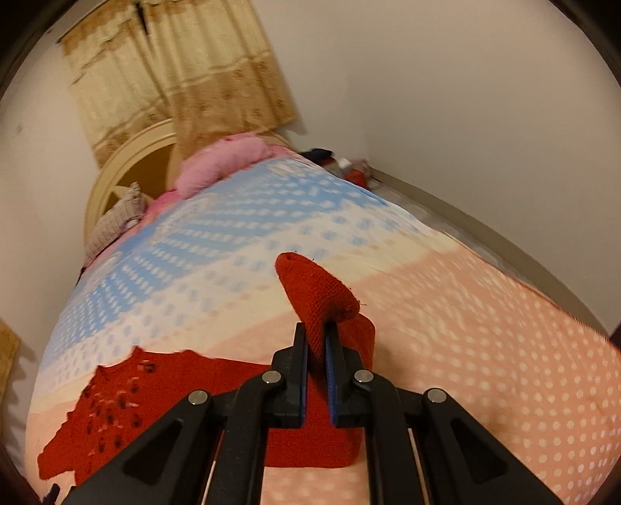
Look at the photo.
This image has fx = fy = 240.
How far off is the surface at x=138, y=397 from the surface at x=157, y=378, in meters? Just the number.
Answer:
0.054
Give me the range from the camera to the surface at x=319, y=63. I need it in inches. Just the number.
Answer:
50.7
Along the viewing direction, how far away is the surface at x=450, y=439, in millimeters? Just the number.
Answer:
44
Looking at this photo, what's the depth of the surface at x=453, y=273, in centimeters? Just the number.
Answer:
31.5
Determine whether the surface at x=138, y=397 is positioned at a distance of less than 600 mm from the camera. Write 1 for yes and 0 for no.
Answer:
1
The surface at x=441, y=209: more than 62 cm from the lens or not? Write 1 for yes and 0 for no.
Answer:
1
